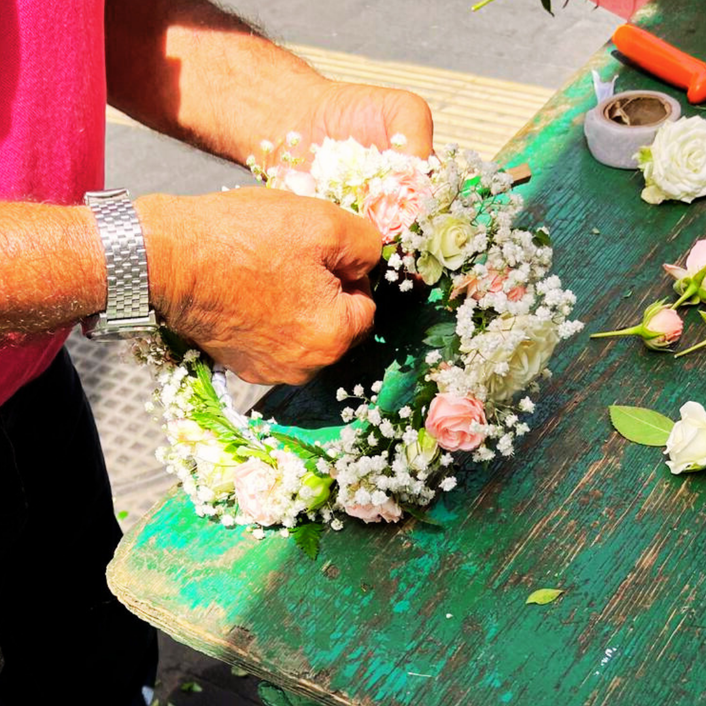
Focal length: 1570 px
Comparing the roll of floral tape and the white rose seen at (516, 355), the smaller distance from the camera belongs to the white rose.
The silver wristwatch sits 76.2 cm from the camera.
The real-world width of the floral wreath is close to 22.6 cm.
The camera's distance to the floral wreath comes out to 77.4 cm.
